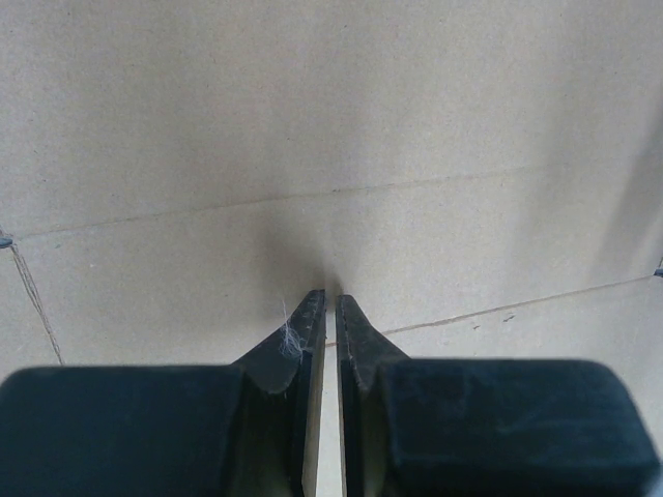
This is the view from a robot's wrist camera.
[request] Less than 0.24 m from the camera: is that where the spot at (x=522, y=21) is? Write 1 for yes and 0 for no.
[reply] 1
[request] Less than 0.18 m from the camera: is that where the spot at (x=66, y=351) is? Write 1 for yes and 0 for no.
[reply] 1
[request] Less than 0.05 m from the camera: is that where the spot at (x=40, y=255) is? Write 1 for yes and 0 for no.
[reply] 0
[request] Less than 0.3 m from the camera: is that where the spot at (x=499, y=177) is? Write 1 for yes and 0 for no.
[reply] 1
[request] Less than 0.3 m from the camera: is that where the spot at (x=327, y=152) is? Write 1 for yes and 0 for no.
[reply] 1
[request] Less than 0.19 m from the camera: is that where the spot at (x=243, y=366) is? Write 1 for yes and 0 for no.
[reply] 1
